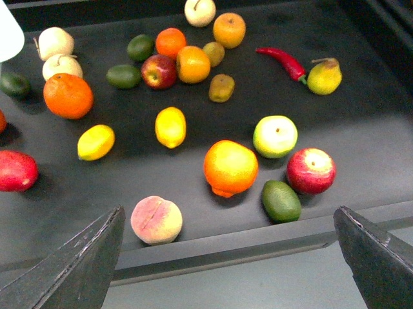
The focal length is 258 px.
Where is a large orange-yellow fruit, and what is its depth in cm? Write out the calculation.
Location: (229, 167)
Edge pixels: (217, 141), (242, 191)
Size in the image = sqrt((242 - 217)**2 + (191 - 141)**2) = 56 px
Actual size ~ 9.6 cm
Distance = focal length * actual size / size in the image = 258 * 9.6 / 56 = 44.2 cm
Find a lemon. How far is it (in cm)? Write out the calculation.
Location: (169, 126)
Edge pixels: (155, 127), (186, 127)
Size in the image = 186 - 155 = 31 px
Actual size ~ 6.3 cm
Distance = focal length * actual size / size in the image = 258 * 6.3 / 31 = 52.4 cm
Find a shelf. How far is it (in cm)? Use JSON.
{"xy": [373, 122], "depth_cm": 56.0}
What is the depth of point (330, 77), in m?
0.572
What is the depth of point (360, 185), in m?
0.483
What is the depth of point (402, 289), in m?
0.070
